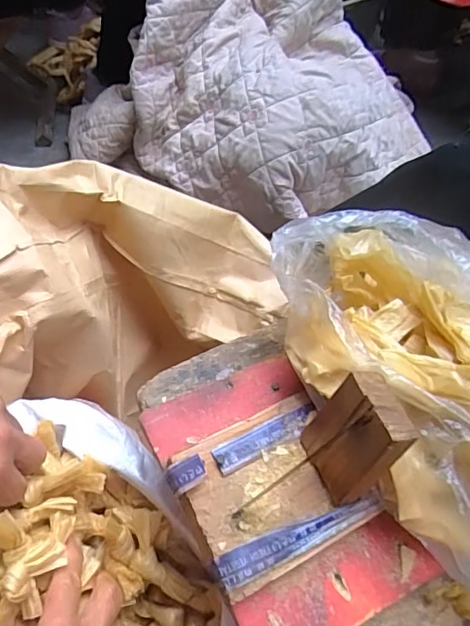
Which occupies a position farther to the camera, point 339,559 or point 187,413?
point 187,413

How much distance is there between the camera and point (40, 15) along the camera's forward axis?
1.337 metres

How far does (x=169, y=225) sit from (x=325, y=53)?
2.822 feet

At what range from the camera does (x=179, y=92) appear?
3.401 feet

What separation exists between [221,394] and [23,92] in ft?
3.754

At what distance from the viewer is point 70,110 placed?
1.238m

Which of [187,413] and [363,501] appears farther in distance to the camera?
[187,413]

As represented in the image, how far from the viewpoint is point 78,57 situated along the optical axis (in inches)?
49.07

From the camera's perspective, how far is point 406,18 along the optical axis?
1.340 meters

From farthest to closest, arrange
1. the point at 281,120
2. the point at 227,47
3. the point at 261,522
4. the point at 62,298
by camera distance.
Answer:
the point at 227,47 > the point at 281,120 > the point at 62,298 > the point at 261,522

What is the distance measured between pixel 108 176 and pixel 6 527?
1.099 feet

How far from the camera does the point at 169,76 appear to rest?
3.378ft

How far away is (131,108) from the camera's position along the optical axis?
1043 mm

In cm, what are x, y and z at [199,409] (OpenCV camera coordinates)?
(-2.5, 6.7, 34.6)

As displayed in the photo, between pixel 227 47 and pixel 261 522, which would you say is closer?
pixel 261 522

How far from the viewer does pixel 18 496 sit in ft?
1.099

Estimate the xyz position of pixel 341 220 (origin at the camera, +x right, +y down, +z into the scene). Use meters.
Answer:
(0.070, -0.061, 0.347)

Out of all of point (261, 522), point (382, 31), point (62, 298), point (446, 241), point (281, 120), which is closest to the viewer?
point (261, 522)

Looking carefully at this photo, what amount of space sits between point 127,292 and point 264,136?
464mm

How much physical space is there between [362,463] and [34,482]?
231 millimetres

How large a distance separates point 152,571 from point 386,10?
1.575 m

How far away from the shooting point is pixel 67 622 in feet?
0.985

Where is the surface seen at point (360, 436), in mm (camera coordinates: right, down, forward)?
(66, 66, 275)
